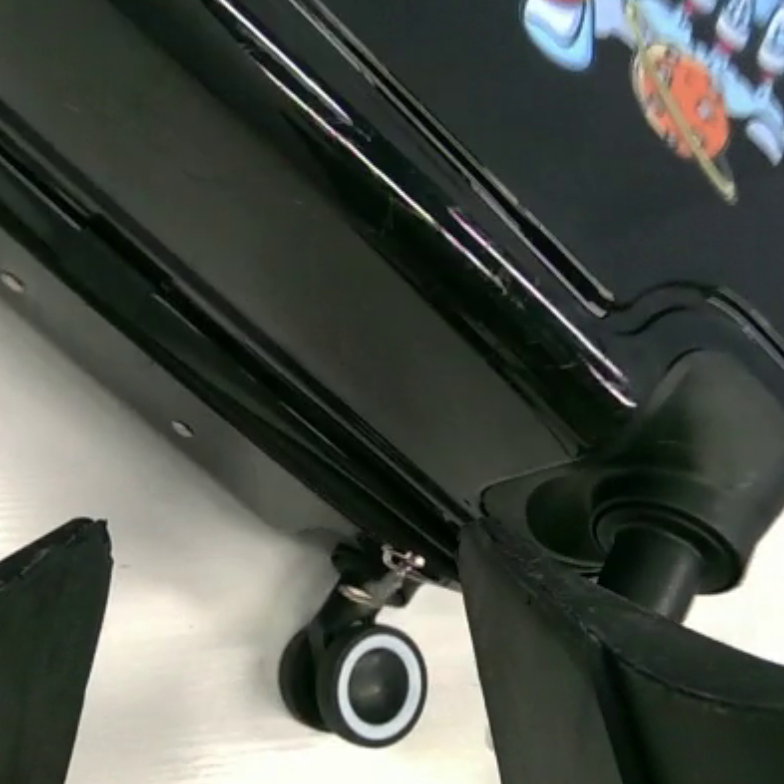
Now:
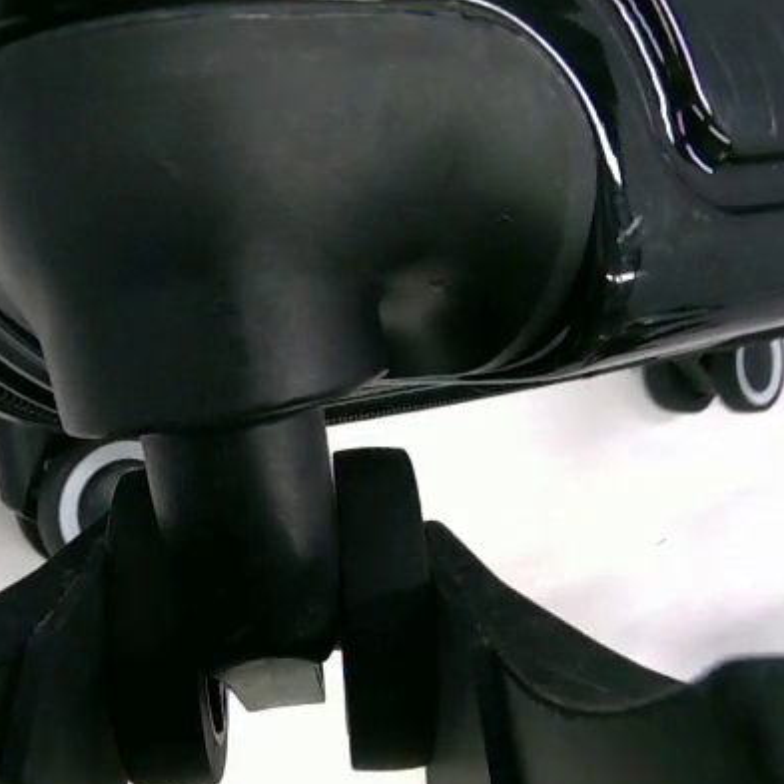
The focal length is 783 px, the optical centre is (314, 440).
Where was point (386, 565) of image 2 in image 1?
moved
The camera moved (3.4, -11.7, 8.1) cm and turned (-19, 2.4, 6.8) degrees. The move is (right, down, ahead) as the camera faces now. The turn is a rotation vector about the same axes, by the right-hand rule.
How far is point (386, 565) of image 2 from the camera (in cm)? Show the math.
Same point in image 1: it moved, so can't triangulate
Depth by eye ≈ 10.7 cm
